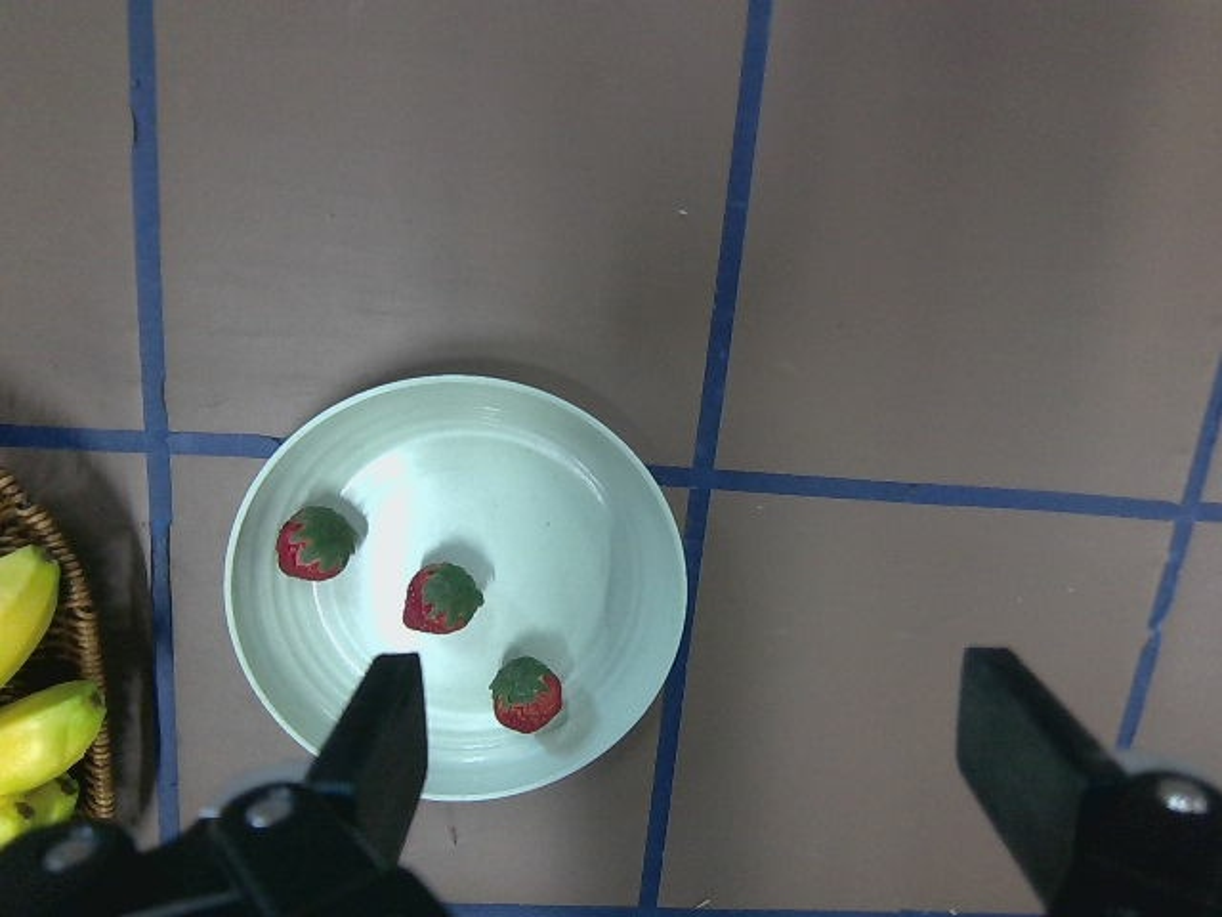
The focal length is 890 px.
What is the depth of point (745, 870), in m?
0.46
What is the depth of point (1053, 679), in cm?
44.6
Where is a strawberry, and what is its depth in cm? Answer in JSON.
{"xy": [524, 686], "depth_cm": 39.7}
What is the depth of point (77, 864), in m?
0.09
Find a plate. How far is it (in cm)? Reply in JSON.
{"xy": [489, 476], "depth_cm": 38.8}
